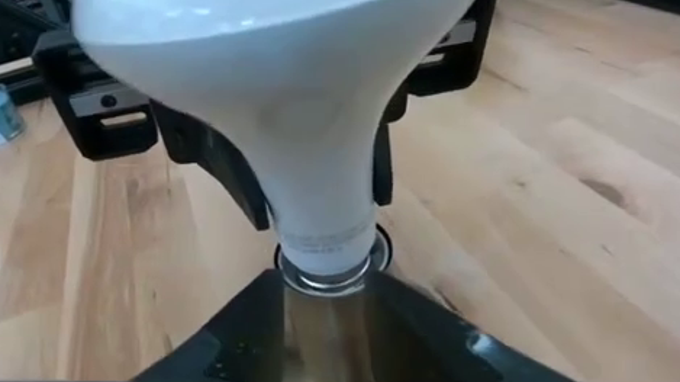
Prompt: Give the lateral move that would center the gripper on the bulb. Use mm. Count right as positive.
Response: -12

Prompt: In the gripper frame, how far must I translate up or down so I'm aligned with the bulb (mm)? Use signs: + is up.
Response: 55

